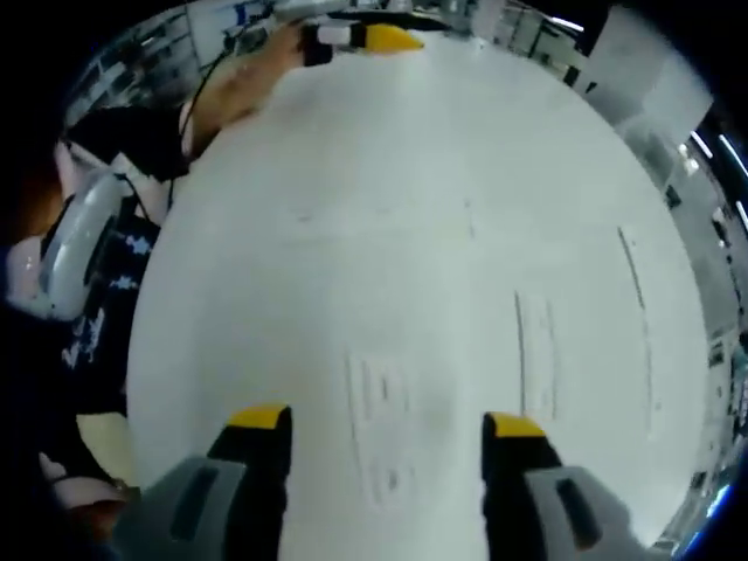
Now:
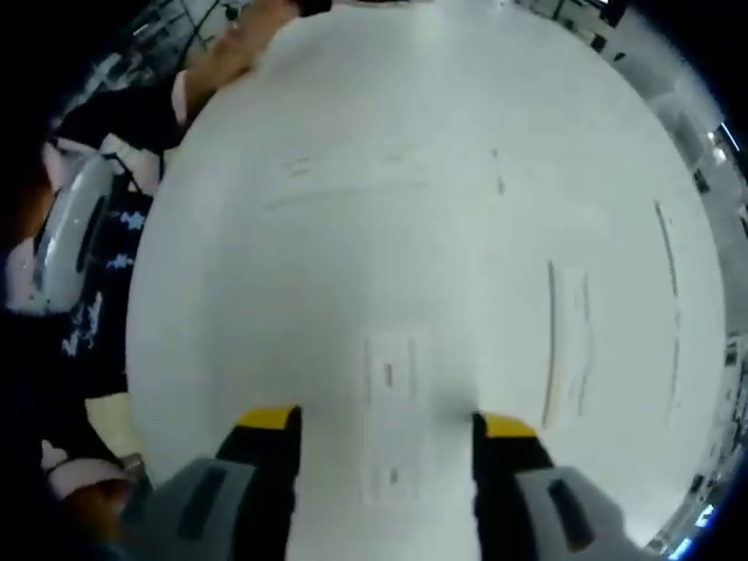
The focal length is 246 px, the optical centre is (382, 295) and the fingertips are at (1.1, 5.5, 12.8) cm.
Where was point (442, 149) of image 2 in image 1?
[422, 200]
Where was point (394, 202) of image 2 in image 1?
[382, 247]
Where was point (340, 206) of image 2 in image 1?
[335, 248]
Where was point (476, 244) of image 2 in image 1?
[451, 280]
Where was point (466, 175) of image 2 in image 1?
[443, 223]
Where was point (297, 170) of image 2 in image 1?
[297, 216]
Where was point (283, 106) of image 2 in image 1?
[284, 155]
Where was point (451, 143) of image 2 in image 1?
[430, 195]
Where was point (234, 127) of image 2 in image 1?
[239, 169]
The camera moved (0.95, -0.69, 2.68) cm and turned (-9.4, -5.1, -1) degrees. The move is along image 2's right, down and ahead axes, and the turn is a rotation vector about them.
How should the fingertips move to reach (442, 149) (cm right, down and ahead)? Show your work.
Match in image 1: (422, 200)
Lens distortion: too large to triangulate
Depth: about 14.5 cm
Right of the camera: about 4.1 cm
Down from the camera: about -10.2 cm
From the fingertips = (right, down, depth) - fingertips = (4.1, -10.2, 14.5) - (1.1, 5.5, 12.8) = (3.0, -15.7, 1.7) cm
Between the fingers? no
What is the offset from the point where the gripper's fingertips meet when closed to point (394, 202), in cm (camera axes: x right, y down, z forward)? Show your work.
Match in image 1: (382, 247)
Lens distortion: too large to triangulate
Depth: about 14.0 cm
Right of the camera: about 0.7 cm
Down from the camera: about -5.6 cm
From the fingertips = (right, down, depth) - fingertips = (0.7, -5.6, 14.0) - (1.1, 5.5, 12.8) = (-0.4, -11.1, 1.2) cm
Between the fingers? no
